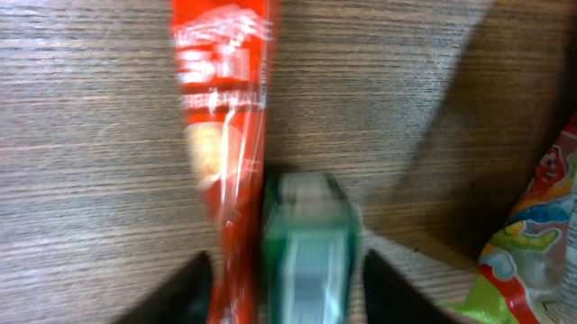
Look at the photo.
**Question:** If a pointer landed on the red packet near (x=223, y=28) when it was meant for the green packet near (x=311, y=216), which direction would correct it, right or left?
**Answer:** Right

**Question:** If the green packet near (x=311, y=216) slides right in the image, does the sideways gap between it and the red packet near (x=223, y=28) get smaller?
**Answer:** No

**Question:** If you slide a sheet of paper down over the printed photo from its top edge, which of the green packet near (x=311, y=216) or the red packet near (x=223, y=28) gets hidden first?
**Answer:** The red packet

